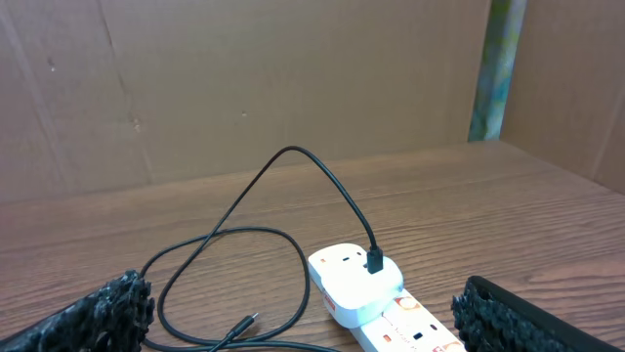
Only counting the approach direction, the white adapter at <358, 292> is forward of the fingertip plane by 12.8 centimetres.
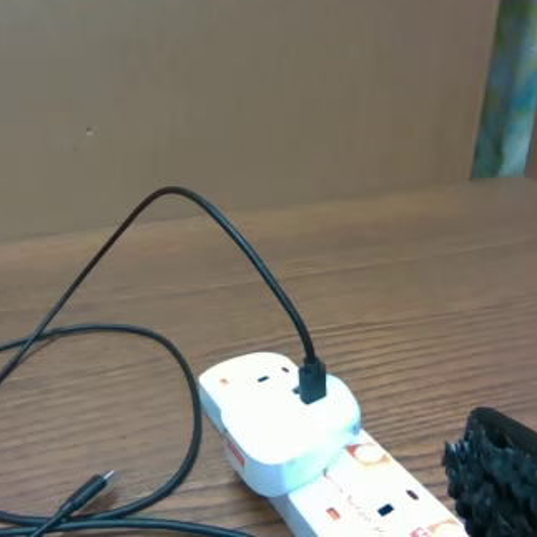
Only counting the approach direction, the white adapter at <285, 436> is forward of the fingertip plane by 12.8 centimetres.
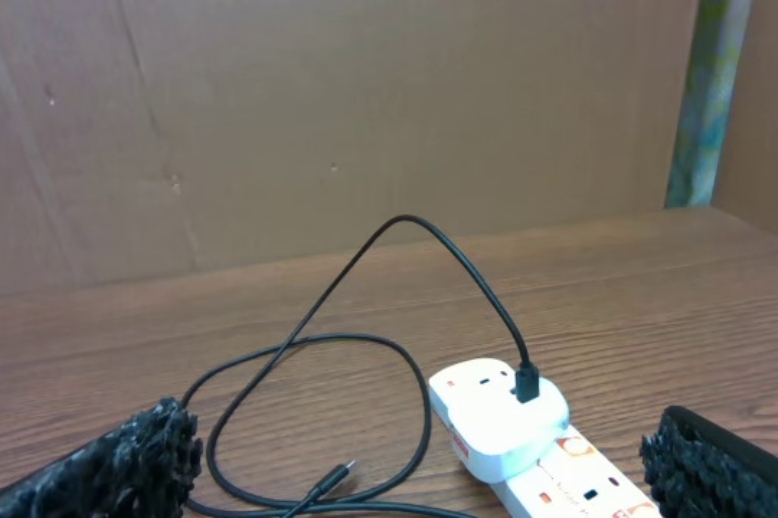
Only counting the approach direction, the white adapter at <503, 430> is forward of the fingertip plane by 12.7 centimetres.
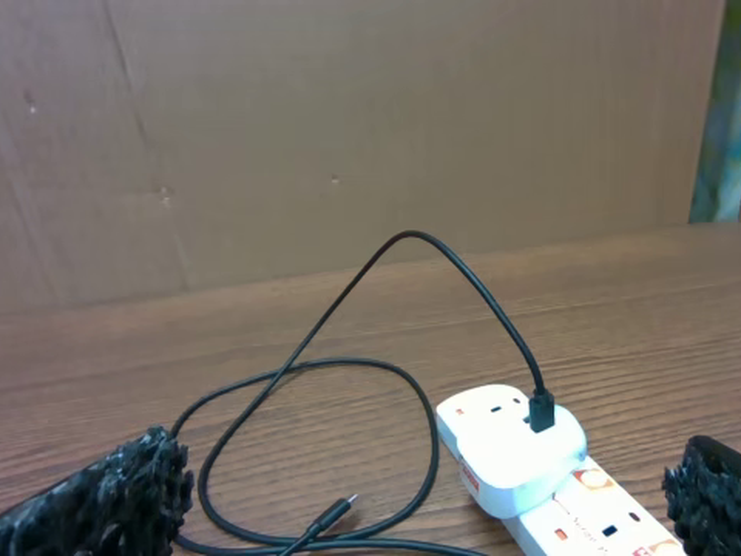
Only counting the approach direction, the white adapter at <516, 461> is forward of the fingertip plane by 12.9 centimetres.
